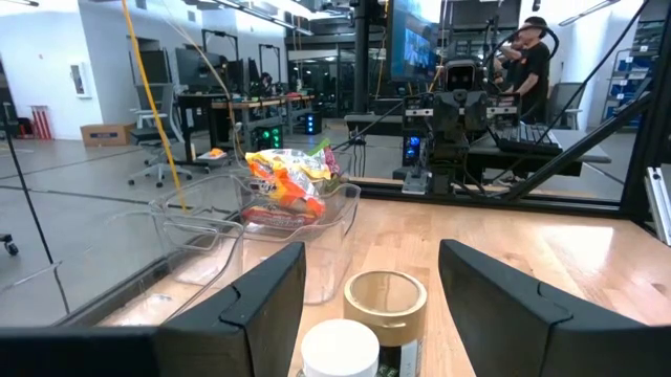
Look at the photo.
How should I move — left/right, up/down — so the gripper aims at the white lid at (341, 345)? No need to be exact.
0 inches left and 4 inches down should do it.

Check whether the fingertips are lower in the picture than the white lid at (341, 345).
No.

